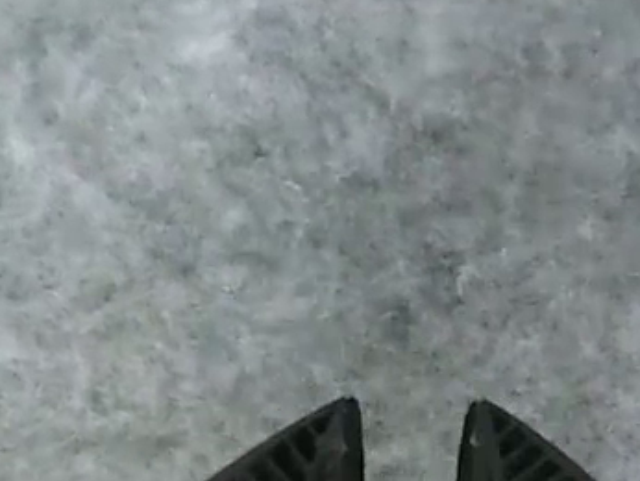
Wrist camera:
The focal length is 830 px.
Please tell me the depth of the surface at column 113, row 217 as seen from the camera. 0.140 meters
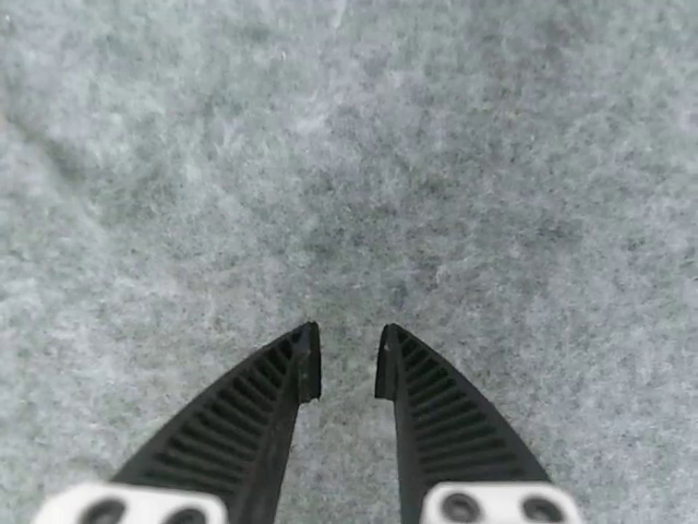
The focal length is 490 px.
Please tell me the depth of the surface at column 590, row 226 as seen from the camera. 0.141 meters
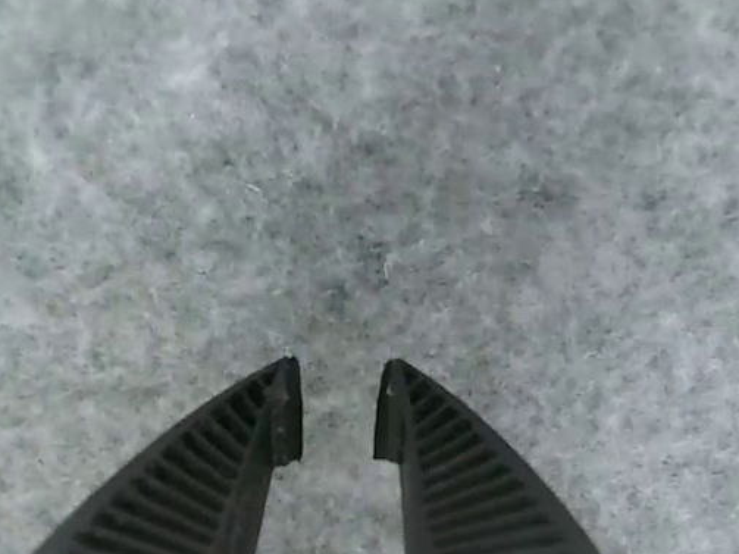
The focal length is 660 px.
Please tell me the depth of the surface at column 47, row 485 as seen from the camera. 0.138 meters
